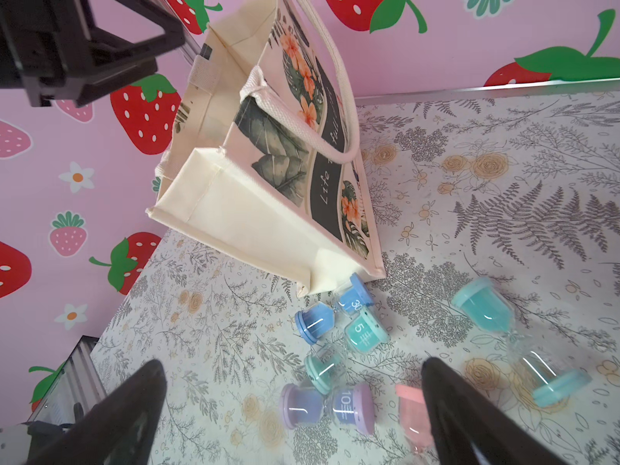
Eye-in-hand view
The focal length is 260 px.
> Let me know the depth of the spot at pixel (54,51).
Approximately 13.6 cm.
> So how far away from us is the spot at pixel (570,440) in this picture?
Somewhere near 23.4 cm.
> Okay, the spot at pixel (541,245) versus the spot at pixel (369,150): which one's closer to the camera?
The spot at pixel (541,245) is nearer.
